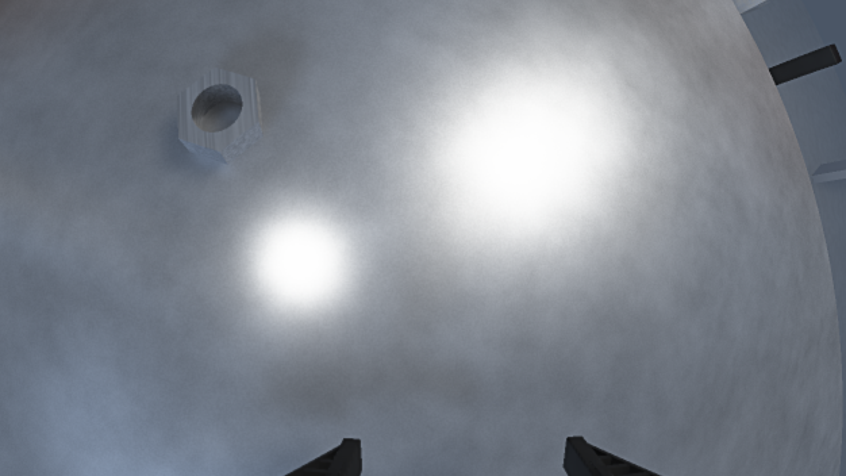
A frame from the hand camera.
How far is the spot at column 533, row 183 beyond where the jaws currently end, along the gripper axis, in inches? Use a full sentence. Along the gripper's pointing direction, the spot at column 533, row 183 lies ahead of the fingertips by 2.3 in.
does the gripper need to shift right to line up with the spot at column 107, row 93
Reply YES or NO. NO
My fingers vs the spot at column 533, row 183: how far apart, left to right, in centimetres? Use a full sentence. The horizontal offset in the image from the tool tip to the spot at column 533, row 183 is 3.5 cm right.
